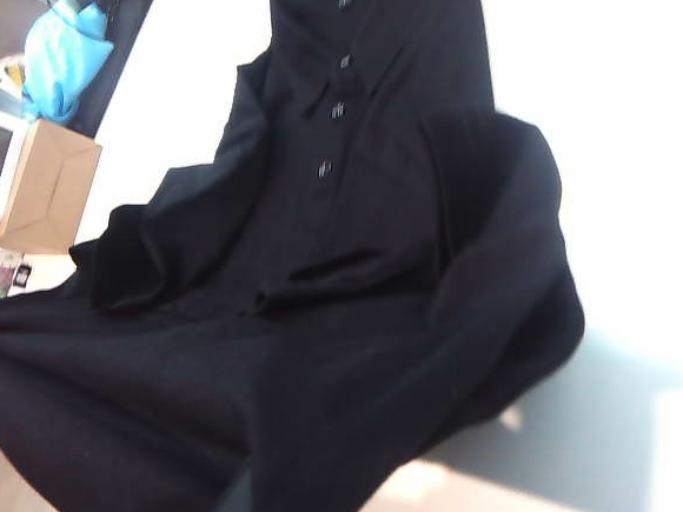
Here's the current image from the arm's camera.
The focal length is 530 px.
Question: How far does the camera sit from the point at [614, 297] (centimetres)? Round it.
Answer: It's roughly 24 cm from the lens.

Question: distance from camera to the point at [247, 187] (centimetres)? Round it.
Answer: About 41 cm.

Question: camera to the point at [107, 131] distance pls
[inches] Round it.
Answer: It's roughly 32 in from the lens.

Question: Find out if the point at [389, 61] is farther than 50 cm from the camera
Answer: nope

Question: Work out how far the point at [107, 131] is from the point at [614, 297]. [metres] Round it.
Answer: Best guess: 0.78 m.

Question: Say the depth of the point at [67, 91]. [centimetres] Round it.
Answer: Roughly 83 cm.

